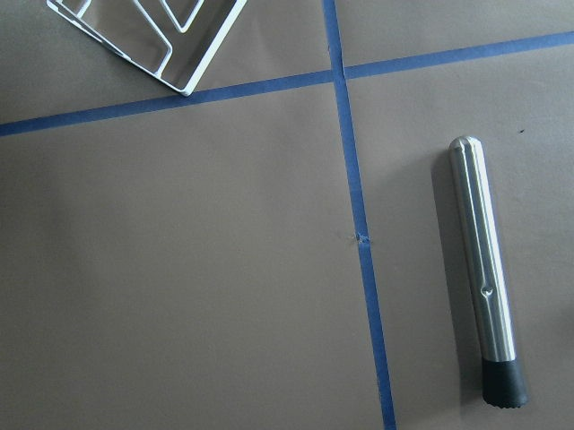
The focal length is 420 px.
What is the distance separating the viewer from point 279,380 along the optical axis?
341 millimetres

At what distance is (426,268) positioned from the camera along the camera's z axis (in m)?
0.34

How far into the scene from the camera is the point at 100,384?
345 mm

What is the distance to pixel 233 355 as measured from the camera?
34.2cm

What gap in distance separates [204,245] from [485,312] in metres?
0.23

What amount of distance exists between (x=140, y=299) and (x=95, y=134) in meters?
0.14

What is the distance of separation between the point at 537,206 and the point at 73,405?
412mm

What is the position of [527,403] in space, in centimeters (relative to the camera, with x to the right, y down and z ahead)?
(19.5, 15.1, 33.6)

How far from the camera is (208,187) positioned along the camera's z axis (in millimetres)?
338

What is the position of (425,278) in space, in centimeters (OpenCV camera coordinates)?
(11.1, 4.9, 33.5)

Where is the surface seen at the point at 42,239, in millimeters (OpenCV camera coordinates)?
(-202, 18, 343)

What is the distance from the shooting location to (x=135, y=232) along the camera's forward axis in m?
0.34

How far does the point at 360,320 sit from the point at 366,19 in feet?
0.79

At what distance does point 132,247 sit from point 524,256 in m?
0.32

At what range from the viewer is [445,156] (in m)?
0.33

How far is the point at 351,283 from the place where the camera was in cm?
33.7

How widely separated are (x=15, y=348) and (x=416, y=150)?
1.205ft

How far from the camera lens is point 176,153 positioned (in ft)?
1.11
